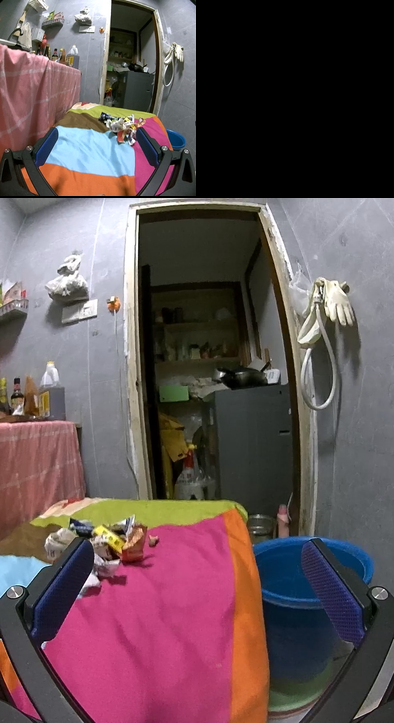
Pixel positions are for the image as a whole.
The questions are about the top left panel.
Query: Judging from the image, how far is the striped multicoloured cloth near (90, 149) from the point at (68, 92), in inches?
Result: Approximately 15.5 inches.
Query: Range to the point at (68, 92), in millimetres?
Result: Somewhere near 539 millimetres.
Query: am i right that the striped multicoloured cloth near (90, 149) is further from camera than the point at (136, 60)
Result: Nope
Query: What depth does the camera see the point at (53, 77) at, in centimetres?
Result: About 32.6 centimetres from the camera.
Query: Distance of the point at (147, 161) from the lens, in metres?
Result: I'd say 0.163 metres.
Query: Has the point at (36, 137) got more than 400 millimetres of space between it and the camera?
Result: Nope
